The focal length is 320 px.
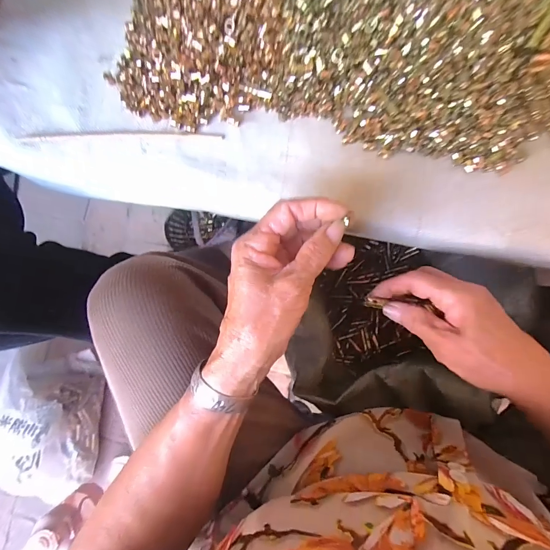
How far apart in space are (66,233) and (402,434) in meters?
0.870

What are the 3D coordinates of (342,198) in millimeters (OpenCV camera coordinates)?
(65, -73, 308)

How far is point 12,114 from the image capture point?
351 mm

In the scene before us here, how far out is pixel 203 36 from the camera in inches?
11.92

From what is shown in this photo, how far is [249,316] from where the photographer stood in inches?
8.68

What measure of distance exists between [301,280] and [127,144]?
24.8 cm

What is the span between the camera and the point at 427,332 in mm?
268

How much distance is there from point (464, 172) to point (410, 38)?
13.2 centimetres

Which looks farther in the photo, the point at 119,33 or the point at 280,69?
the point at 119,33

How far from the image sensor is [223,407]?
9.11 inches

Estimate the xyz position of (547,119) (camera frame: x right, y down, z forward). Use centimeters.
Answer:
(24.6, -14.0, 28.8)

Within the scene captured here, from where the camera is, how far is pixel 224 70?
31.8 centimetres

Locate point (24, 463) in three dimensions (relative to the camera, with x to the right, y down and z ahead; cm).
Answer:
(-46.6, 34.9, 59.4)

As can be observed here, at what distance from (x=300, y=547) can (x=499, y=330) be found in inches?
7.98

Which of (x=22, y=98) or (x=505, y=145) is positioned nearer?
(x=505, y=145)

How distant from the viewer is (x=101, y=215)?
2.559ft

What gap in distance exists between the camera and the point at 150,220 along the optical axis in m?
0.782

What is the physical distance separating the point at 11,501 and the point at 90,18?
98.2 centimetres

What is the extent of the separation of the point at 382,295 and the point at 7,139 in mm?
431

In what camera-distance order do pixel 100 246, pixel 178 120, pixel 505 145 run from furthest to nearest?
1. pixel 100 246
2. pixel 178 120
3. pixel 505 145

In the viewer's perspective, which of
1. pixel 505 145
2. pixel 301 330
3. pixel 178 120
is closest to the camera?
pixel 505 145

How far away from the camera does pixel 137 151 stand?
0.333 metres

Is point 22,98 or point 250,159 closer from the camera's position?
point 250,159
